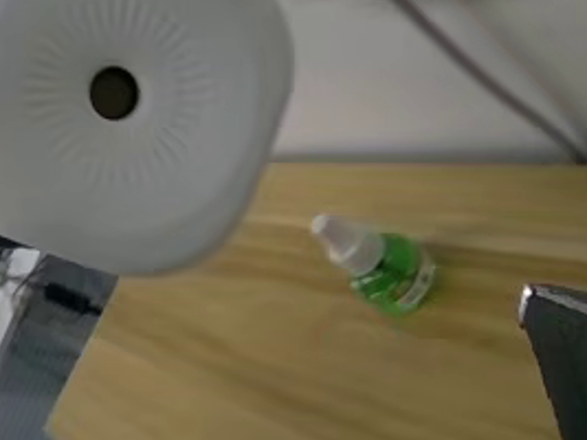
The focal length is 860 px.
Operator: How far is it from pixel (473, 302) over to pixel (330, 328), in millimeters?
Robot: 97
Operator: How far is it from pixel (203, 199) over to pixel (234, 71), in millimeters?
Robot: 19
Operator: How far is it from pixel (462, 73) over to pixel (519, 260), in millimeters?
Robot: 95
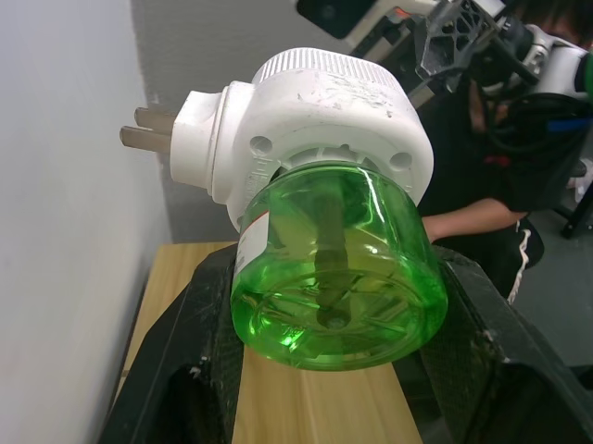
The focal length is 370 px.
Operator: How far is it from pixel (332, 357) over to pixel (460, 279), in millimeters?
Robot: 31
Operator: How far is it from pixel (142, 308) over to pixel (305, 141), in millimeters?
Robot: 405
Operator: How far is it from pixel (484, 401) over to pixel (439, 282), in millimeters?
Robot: 21
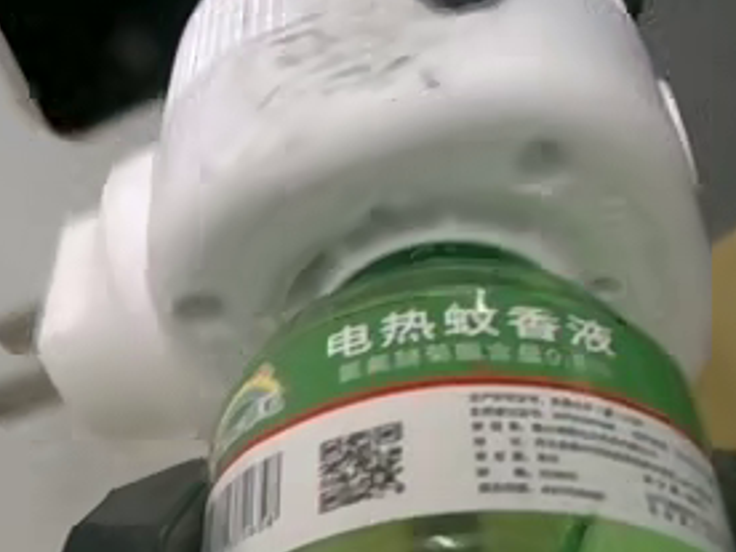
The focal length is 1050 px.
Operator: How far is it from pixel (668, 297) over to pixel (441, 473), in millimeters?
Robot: 47
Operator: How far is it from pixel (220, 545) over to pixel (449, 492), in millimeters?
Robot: 19
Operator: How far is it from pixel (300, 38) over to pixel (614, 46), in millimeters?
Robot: 29
